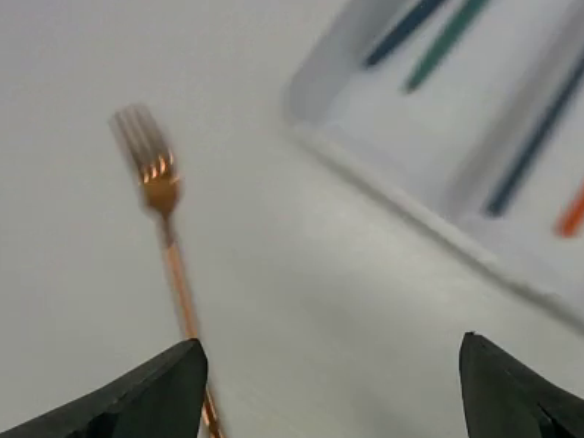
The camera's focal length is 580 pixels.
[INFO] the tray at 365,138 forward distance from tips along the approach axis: 5.9 inches
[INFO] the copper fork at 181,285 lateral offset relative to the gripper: left by 3.2 inches
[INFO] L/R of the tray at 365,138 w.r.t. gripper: right
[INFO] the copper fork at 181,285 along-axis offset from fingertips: 4.2 inches
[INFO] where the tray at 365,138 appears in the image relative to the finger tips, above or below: above
